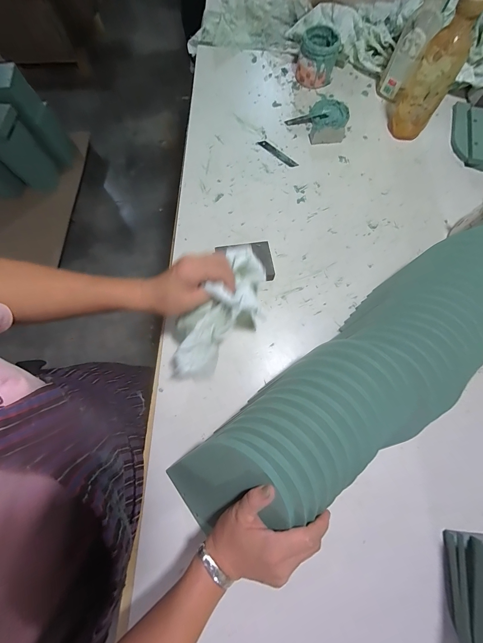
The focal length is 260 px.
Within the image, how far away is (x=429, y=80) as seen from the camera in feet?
1.58

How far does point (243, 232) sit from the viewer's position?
1.698 ft

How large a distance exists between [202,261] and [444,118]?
0.71m

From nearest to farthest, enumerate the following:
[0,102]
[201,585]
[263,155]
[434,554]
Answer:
[201,585], [434,554], [263,155], [0,102]

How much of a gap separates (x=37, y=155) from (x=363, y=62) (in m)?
1.53

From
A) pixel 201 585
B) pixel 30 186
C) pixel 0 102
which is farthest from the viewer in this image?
pixel 30 186

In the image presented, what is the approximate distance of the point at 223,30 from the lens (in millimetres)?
635

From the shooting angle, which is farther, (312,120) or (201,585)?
(312,120)

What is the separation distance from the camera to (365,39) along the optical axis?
615 millimetres

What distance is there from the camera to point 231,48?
0.66m

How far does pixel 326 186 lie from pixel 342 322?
0.977 feet

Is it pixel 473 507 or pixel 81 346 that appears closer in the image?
pixel 473 507

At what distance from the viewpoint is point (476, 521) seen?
1.261 feet

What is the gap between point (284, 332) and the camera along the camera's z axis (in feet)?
1.53

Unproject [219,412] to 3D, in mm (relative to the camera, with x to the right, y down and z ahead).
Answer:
(-35, 146, 424)

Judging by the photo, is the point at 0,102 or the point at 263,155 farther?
the point at 0,102

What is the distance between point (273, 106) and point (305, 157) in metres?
0.15

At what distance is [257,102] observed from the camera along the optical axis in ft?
2.02

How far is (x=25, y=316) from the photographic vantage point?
12.65 inches

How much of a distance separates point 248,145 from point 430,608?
844 mm

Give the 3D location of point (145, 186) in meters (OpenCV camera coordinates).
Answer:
(-0.586, -0.828, 1.608)

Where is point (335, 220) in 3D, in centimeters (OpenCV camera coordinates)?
(18.9, -20.3, 53.0)

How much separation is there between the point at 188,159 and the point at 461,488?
29.78 inches
